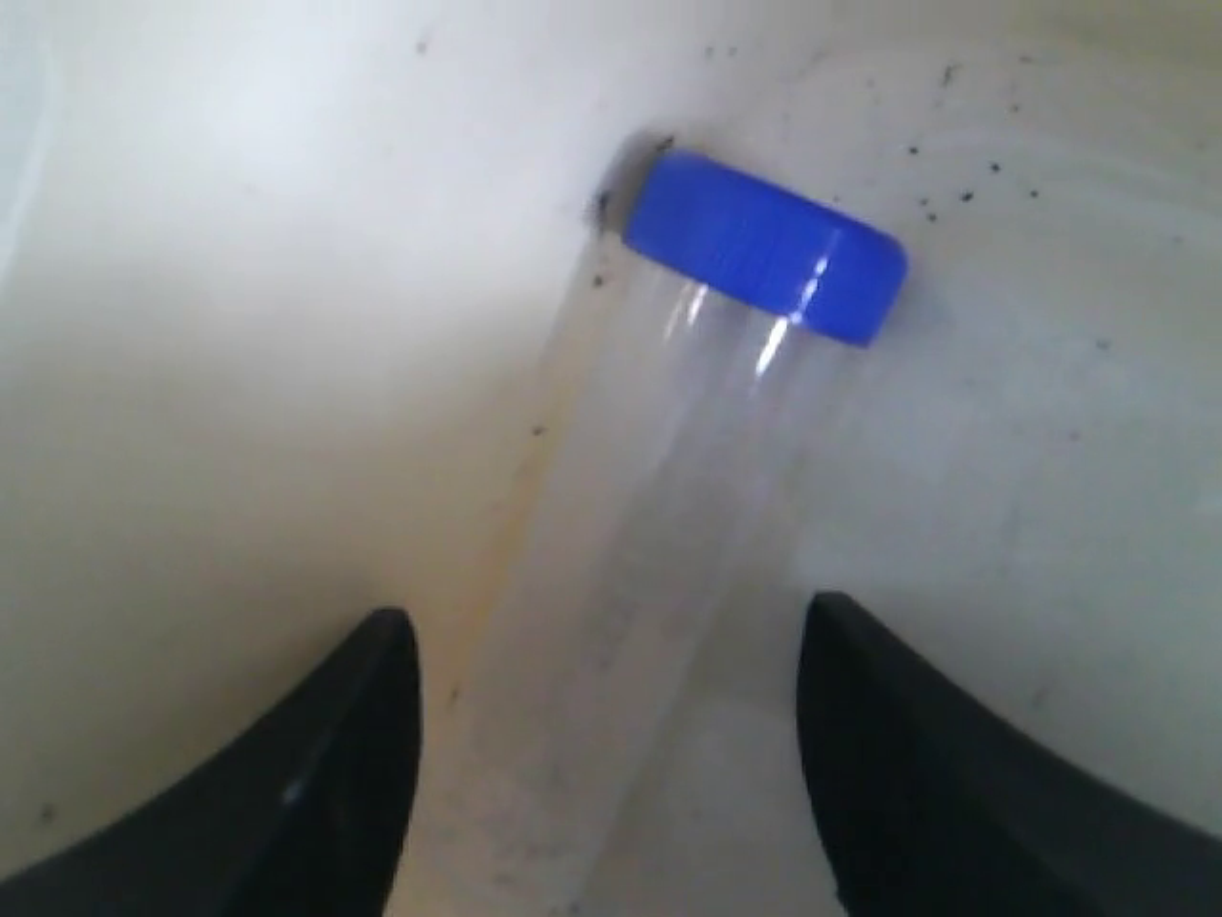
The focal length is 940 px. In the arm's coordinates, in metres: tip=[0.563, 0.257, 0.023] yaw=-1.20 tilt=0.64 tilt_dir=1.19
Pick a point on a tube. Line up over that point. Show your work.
Tube: at (650, 575)
Where the gripper would land: (662, 664)
Gap right in the image ≈ -0.002 m
Gap up in the image ≈ 0.012 m
Image right, in the arm's axes = (cos(yaw), sin(yaw)) = (cos(-1.20), sin(-1.20)) = (0.362, -0.932)
Image up, in the arm's axes = (-sin(yaw), cos(yaw)) = (0.932, 0.362)
Move = gap right × image right + gap up × image up = -0.002 × (0.362, -0.932) + 0.012 × (0.932, 0.362) = (0.010, 0.006) m
Target = tip + move = (0.563, 0.257) + (0.010, 0.006) = (0.573, 0.263) m
Length of the move = √(0.010² + 0.006²) = 0.012 m
Lined up before moving (within 0.02 m)? 0.012 < 0.02, so yes
